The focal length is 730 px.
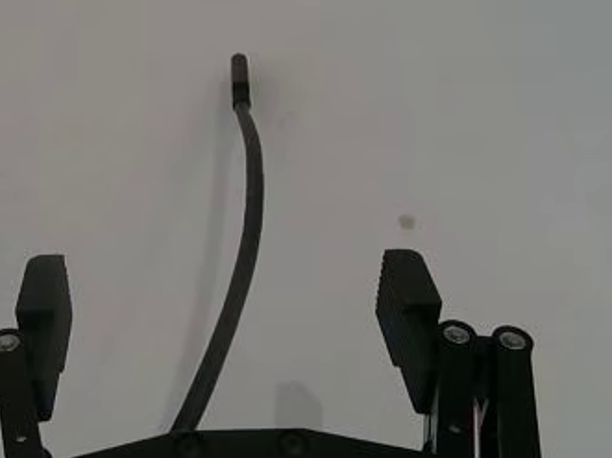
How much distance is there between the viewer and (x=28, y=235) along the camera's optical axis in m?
0.268

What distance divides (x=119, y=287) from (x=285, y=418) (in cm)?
7.6

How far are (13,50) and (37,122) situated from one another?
5.1 cm

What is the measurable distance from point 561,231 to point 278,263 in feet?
0.298

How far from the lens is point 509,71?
0.281 meters

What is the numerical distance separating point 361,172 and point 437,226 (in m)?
0.034

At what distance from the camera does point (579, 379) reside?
0.219 meters

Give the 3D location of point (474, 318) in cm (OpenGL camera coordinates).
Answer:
(5.0, -2.7, -23.2)

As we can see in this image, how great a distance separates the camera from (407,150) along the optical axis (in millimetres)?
268

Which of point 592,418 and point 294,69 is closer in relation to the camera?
point 592,418

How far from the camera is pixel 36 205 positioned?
27.5 cm

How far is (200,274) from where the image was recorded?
0.251 meters

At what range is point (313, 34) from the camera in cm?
30.3

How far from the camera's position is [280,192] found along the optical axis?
10.41 inches

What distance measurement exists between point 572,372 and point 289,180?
0.362ft

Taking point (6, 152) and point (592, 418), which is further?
point (6, 152)

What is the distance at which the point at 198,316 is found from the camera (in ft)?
0.796

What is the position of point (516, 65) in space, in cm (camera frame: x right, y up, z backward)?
(7.8, 6.1, -28.3)

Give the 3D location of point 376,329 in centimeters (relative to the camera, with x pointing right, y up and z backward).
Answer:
(2.1, -3.1, -23.4)

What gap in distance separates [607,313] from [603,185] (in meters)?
0.046
